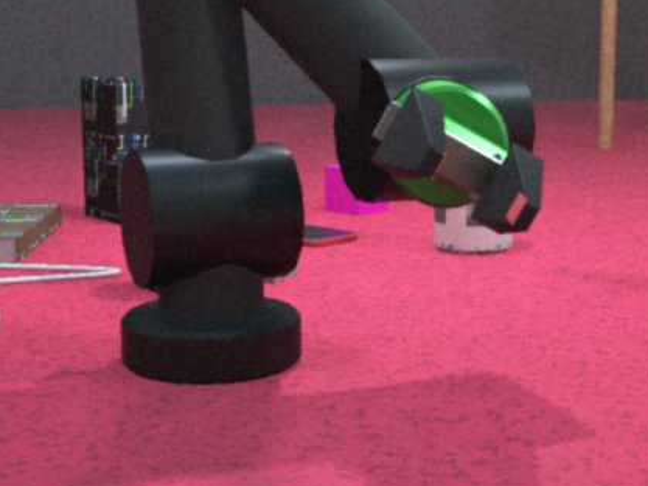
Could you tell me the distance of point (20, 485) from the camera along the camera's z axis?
24.89 inches

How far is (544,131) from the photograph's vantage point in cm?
268.5

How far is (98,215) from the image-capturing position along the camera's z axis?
4.864 feet

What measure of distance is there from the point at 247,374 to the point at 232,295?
0.054 metres

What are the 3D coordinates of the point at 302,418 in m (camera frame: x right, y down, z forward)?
(-0.013, 0.103, 0.732)

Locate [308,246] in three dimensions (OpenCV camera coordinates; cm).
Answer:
(-1.6, 0.3, 129.1)

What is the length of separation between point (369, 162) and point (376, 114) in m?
0.034

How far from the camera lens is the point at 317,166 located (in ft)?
6.631

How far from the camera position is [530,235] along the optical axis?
4.454ft

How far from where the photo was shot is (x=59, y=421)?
0.732m

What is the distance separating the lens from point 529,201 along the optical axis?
0.499 meters

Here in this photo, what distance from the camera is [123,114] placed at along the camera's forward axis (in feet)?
4.668

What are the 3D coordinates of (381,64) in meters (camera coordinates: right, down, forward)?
(0.036, -0.112, 0.773)

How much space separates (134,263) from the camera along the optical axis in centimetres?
83.4

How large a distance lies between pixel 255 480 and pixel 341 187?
903 millimetres
